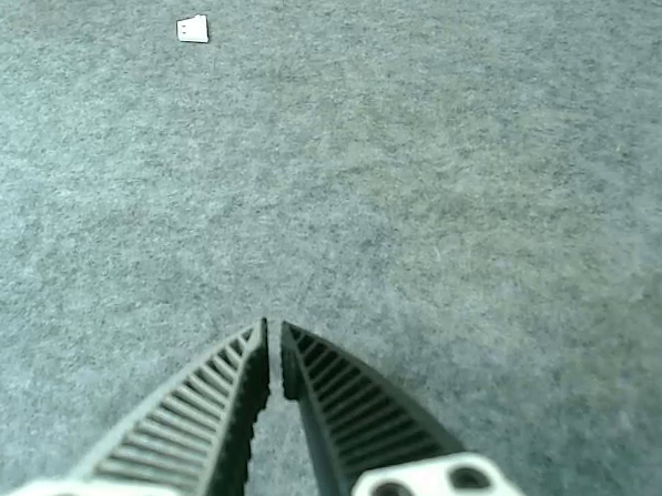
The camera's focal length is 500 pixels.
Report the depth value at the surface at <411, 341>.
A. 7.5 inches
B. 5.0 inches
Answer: A
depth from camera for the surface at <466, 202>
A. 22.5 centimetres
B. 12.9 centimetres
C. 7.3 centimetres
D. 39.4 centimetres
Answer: A
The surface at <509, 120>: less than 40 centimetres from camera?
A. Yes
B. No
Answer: A
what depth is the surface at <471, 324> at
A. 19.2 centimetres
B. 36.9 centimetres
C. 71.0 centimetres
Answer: A
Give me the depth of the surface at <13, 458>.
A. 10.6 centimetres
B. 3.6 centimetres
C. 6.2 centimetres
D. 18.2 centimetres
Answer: D
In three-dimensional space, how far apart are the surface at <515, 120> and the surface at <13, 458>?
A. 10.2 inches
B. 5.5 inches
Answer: A
